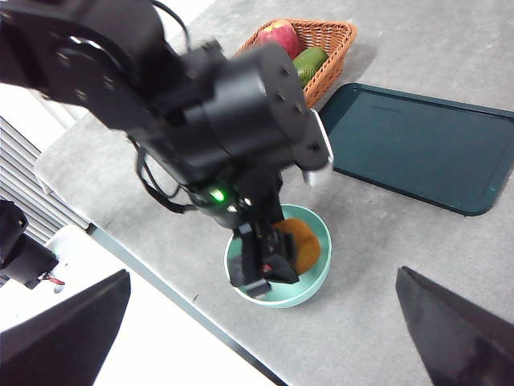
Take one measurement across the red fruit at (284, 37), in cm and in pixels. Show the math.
True size ≈ 6.5 cm
Endpoints: (265, 28), (299, 44)
Apparent size = √((299 - 265)² + (44 - 28)²) = 38 px
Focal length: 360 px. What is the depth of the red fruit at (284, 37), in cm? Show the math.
Distance from the camera = focal length × true size / apparent size = 360 × 6.5 / 38 = 61.6 cm
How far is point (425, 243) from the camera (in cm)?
40.1
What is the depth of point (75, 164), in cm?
70.4
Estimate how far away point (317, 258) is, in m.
0.358
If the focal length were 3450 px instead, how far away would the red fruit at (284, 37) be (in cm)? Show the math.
Distance from the camera = focal length × true size / apparent size = 3450 × 6.5 / 38 = 590.1 cm
